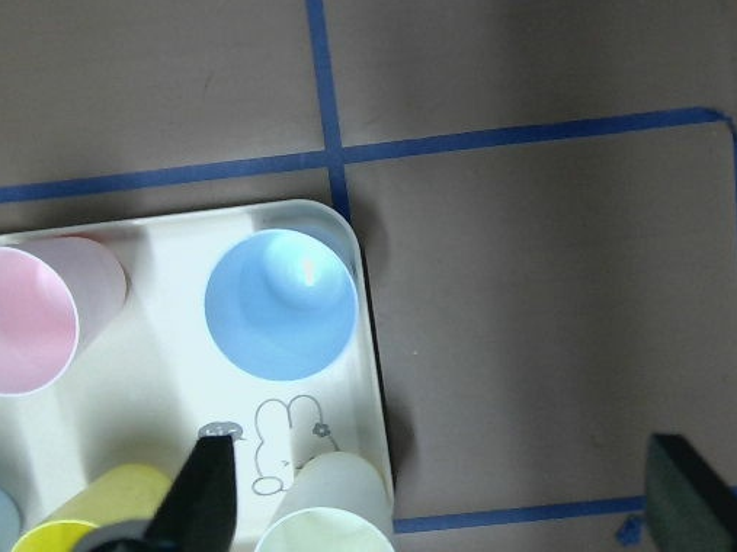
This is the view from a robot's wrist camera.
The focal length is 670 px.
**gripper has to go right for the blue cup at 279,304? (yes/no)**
No

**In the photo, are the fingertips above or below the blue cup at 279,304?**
Below

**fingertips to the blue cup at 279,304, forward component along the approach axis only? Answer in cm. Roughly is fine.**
24 cm

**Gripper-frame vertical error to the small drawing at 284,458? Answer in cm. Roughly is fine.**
Down: 13 cm

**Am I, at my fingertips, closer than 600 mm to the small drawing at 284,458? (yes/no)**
Yes

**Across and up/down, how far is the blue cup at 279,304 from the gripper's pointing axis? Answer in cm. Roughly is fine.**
Left: 8 cm, down: 3 cm

